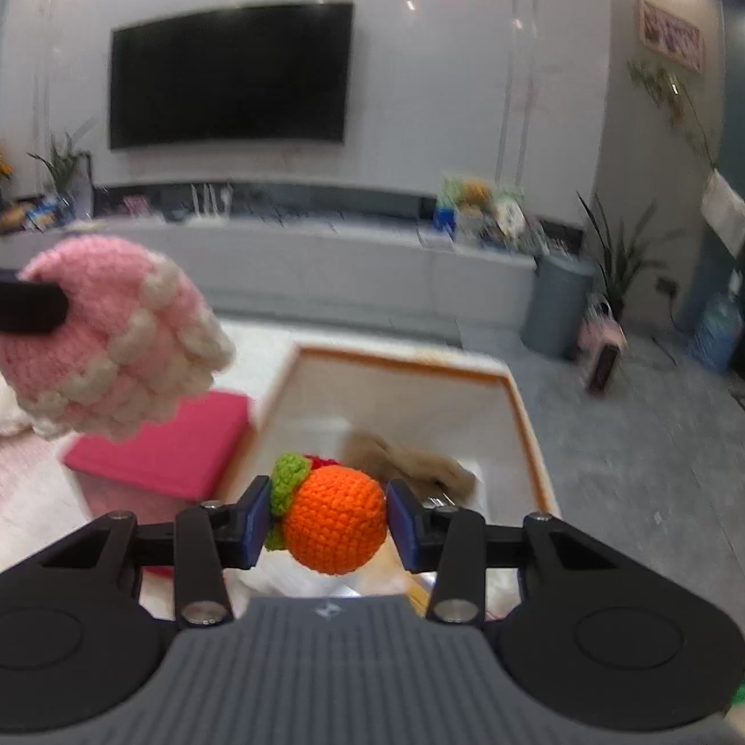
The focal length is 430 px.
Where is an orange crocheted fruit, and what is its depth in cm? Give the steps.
Position in the image: (336, 516)
Edge pixels: (293, 501), (383, 541)
Size in pixels = sqrt((383 - 293)^2 + (541 - 501)^2) = 98 px
Actual size: about 3.2 cm
Distance = focal length * actual size / size in pixels = 430 * 3.2 / 98 = 14.0 cm
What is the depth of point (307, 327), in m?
1.613
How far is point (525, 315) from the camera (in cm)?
171.4
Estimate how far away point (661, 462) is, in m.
1.054
